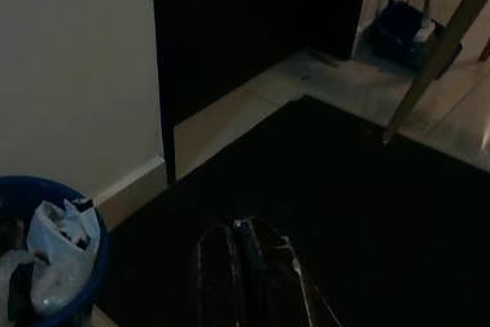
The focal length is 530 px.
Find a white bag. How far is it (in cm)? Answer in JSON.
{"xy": [60, 239], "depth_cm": 75.1}
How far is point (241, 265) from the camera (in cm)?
8.4
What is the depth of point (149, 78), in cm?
103.7
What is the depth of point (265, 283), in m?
0.079
